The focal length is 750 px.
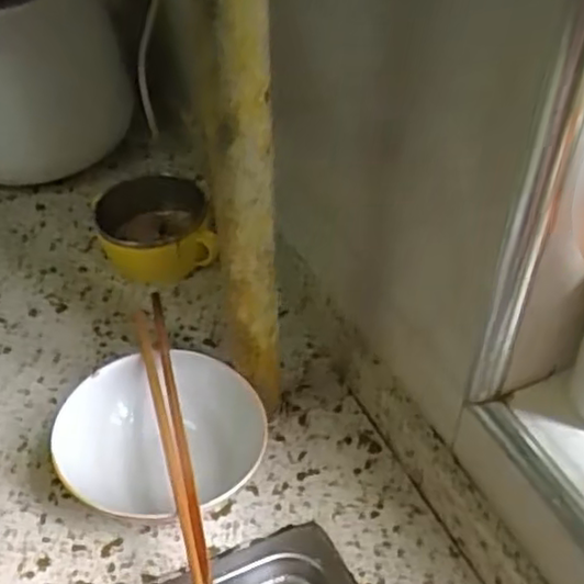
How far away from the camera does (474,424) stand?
0.436 m

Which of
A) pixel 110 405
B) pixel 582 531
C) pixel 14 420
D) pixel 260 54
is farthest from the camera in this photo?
pixel 14 420

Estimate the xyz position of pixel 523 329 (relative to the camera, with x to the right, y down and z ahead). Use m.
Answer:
(0.119, 0.021, 0.394)

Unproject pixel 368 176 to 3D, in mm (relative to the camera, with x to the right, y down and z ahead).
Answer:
(72, -108, 740)

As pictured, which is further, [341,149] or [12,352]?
[341,149]

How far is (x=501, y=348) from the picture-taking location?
404 millimetres

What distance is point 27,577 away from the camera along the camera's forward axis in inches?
17.98

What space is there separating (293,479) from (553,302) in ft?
0.710

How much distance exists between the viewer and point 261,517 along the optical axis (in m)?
0.486

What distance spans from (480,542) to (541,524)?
49 millimetres

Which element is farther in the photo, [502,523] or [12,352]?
[12,352]

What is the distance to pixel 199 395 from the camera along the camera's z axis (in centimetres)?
51.0

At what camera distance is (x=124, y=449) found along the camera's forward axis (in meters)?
0.473

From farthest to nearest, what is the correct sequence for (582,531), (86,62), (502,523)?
(86,62) > (502,523) > (582,531)

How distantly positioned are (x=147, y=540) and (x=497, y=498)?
0.734 ft

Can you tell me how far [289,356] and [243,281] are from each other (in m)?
0.178

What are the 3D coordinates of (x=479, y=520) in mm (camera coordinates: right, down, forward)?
(112, 137, 441)

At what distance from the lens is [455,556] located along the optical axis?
1.521 feet

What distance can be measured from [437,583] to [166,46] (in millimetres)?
525

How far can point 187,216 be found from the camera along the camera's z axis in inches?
26.41

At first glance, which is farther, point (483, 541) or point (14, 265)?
point (14, 265)

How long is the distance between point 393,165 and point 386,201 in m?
0.034

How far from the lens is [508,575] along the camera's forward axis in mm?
418
